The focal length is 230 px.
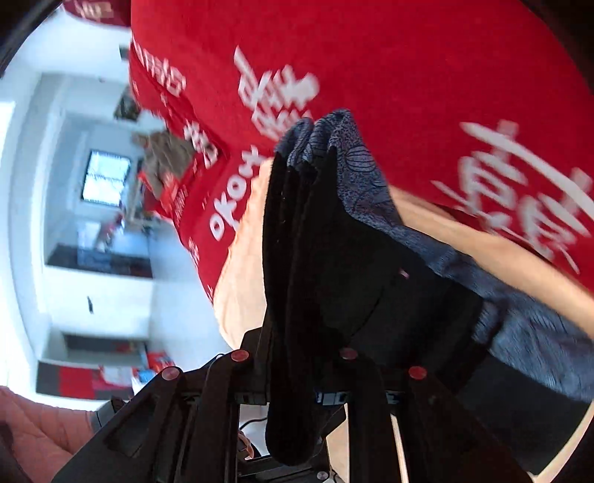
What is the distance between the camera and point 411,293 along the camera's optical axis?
6.87 inches

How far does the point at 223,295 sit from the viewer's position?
57.5 cm

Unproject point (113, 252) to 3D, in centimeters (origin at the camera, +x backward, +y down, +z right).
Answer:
(-305.2, -0.1, -304.3)

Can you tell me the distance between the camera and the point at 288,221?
109 mm

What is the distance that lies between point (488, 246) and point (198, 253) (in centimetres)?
79.1

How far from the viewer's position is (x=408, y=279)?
0.174 m

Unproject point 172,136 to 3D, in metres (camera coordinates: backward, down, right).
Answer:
(-0.987, -0.614, -0.634)

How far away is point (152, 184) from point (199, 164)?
0.455m

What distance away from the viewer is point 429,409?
1.86 inches

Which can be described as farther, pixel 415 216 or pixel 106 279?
pixel 106 279

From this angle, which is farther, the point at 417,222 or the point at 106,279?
the point at 106,279

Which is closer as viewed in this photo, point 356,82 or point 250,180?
point 356,82

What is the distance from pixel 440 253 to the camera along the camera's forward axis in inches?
6.18

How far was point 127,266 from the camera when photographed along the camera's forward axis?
299.0 cm

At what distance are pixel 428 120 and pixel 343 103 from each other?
9.8 cm

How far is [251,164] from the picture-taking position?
0.617 m

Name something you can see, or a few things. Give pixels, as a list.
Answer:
- window (106, 178)
- pants (334, 260)
- waistband (353, 164)

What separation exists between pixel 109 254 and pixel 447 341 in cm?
431.3
